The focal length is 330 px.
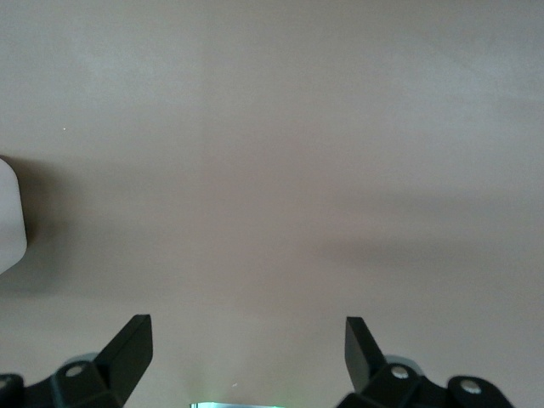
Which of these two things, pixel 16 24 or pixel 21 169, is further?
pixel 21 169

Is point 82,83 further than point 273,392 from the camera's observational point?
No

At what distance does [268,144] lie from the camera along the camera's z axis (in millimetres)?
532

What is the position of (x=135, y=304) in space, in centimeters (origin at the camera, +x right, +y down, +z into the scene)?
(-25.7, 18.4, 60.7)

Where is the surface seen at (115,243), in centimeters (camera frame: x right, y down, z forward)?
(-28.0, 6.7, 57.6)

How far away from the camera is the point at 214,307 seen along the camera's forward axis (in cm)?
60.6

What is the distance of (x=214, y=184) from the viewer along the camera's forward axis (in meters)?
0.549

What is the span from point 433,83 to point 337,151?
17.9 centimetres

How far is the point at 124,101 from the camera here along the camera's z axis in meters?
0.517

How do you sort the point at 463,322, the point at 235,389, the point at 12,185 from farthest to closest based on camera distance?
the point at 235,389 > the point at 463,322 > the point at 12,185

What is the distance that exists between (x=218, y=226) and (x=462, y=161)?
42.0cm

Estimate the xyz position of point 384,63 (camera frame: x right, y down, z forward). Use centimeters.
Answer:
(16.9, -21.7, 50.0)

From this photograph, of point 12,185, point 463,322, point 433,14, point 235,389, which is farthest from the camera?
point 235,389

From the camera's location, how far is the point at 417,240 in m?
0.569

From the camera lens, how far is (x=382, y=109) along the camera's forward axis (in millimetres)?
517

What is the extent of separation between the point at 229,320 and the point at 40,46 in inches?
21.44

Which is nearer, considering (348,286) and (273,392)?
(348,286)

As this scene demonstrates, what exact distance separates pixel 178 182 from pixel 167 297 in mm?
217

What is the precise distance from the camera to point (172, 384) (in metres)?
0.651

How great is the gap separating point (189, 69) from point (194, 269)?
334 millimetres

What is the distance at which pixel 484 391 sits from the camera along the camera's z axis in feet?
0.309

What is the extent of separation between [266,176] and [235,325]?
0.289 m

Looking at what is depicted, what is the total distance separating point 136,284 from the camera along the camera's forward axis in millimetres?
596
